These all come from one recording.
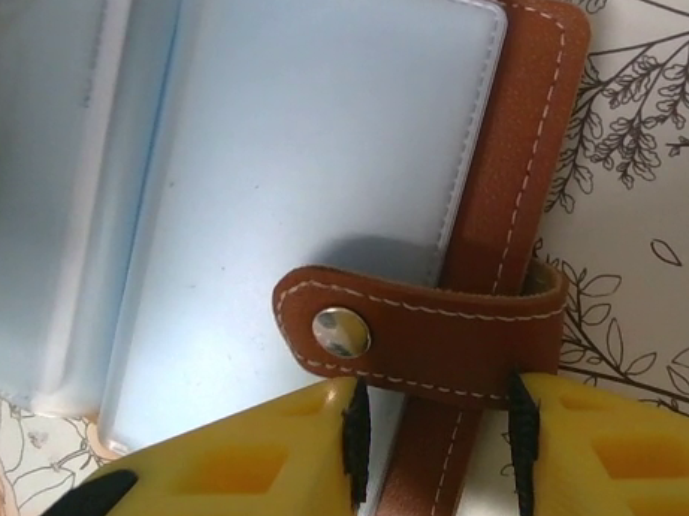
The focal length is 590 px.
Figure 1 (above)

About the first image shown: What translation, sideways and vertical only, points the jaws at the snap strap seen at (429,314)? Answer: 0.002 m left, 0.016 m up
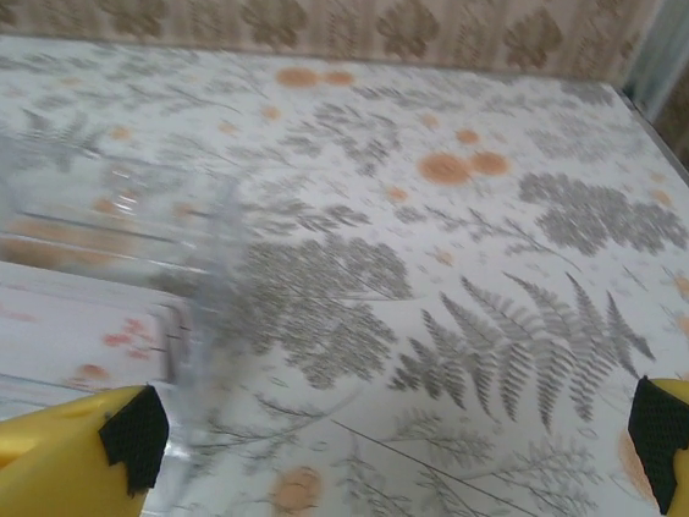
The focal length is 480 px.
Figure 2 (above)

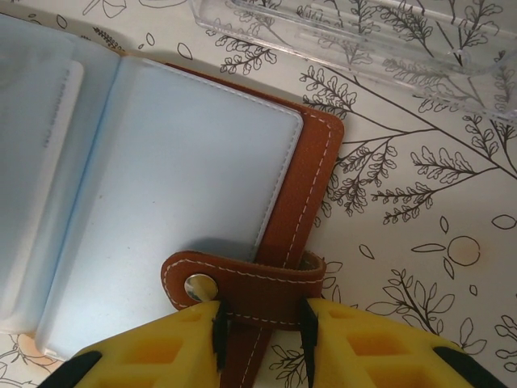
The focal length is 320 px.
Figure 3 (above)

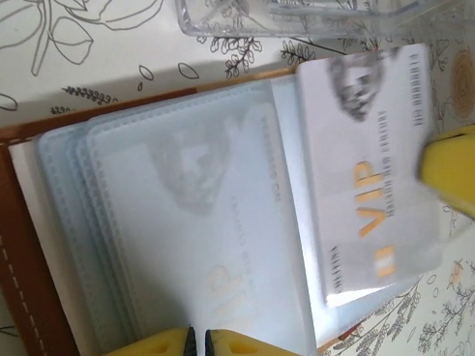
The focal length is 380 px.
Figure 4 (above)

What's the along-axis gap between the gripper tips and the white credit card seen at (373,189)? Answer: 0.054 m
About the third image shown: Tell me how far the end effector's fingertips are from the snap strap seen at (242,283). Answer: 0.014 m
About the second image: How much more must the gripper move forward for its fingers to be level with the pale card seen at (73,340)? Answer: 0.073 m
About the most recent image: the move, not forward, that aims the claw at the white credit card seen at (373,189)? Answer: 0.062 m right, 0.020 m up
